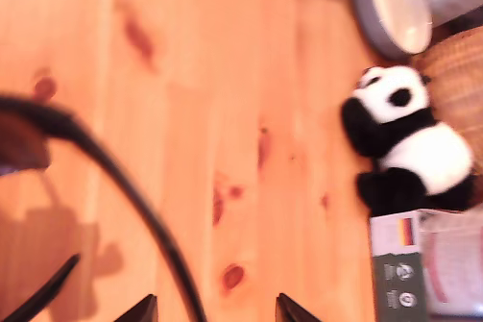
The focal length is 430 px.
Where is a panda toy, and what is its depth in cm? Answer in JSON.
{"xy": [422, 159], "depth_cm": 44.2}
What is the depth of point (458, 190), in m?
0.461
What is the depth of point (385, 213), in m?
0.450
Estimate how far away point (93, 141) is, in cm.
28.5
